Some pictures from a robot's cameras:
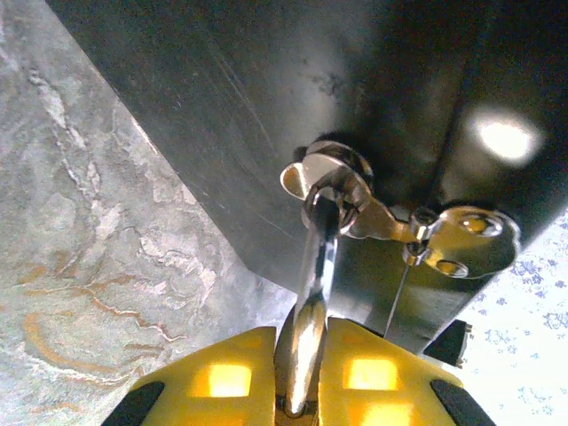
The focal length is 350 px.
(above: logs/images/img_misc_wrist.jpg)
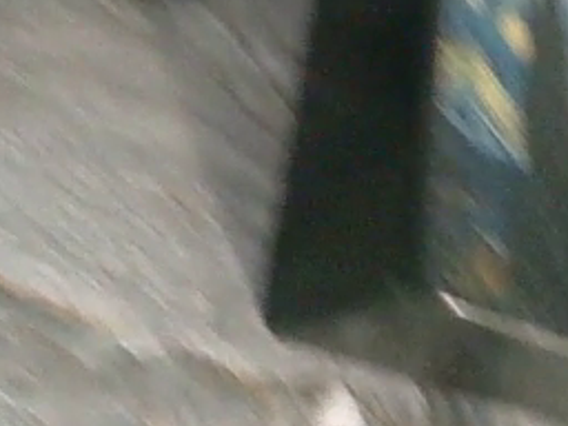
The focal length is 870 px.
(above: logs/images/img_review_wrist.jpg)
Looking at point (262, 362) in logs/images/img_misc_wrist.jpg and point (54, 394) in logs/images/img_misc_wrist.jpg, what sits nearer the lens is point (262, 362) in logs/images/img_misc_wrist.jpg.
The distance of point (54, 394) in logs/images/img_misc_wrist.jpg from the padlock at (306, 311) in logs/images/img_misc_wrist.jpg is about 0.078 m.
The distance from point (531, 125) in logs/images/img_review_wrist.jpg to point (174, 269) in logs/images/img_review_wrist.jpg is 0.125 m.
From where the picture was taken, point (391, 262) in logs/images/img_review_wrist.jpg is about 0.244 m away.
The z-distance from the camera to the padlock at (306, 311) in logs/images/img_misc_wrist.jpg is 0.067 m.
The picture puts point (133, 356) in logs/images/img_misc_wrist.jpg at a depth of 0.118 m.
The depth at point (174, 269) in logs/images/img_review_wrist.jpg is 0.289 m.
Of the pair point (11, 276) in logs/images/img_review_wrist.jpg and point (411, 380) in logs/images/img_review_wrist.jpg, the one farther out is point (411, 380) in logs/images/img_review_wrist.jpg.
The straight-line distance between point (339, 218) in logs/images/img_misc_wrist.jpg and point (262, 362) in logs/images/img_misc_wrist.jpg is 0.033 m.
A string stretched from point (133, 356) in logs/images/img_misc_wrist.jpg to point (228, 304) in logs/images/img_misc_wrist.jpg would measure 0.055 m.
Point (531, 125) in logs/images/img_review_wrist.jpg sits 0.273 m from the camera.
